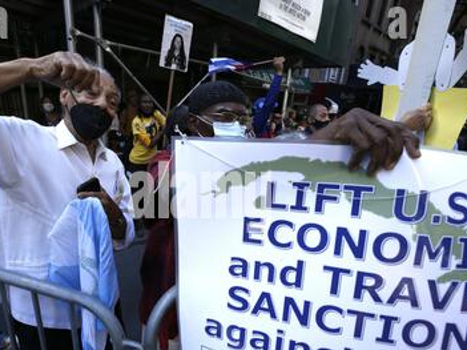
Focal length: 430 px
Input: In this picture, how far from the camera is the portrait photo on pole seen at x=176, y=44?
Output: 10.8ft
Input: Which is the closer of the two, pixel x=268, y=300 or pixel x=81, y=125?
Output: pixel x=268, y=300
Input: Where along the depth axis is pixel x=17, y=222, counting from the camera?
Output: 4.1ft
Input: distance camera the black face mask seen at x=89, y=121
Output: 4.1ft
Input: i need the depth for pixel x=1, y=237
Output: 4.2ft
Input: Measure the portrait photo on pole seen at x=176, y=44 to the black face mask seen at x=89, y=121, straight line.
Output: 7.4ft
